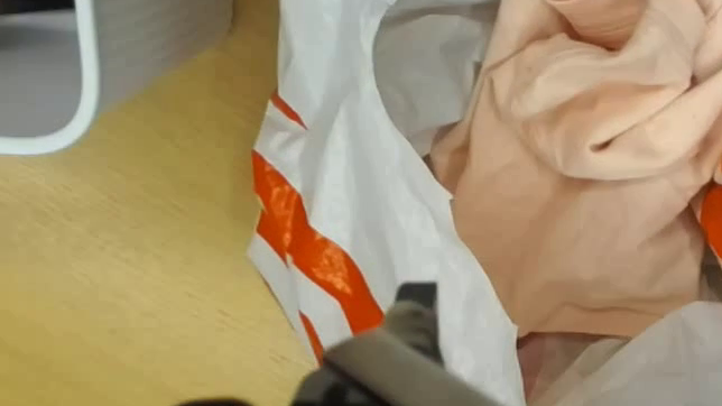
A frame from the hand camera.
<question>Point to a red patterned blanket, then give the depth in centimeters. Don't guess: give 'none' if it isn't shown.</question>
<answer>none</answer>
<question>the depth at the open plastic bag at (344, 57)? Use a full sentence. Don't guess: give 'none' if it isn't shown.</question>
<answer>The camera depth at the open plastic bag at (344, 57) is 31.0 centimetres.</answer>
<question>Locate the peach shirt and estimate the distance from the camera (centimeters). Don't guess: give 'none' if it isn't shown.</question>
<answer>(593, 225), 34.2 centimetres</answer>
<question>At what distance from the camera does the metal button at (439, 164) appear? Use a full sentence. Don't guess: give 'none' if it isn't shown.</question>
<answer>none</answer>
